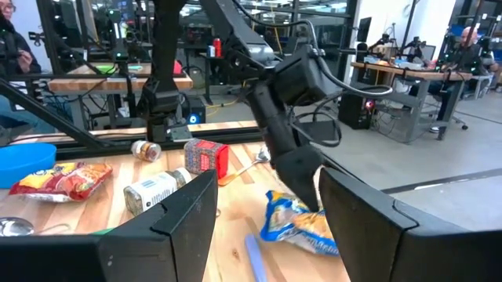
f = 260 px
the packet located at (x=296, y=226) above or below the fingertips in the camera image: below
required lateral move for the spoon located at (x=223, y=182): left
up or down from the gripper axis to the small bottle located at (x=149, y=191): down
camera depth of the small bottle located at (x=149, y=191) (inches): 16.0
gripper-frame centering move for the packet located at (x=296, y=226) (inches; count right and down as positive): (2.2, 7.6)
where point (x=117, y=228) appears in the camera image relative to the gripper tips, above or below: below
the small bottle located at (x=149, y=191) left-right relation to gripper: left
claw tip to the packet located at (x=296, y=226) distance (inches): 11.3
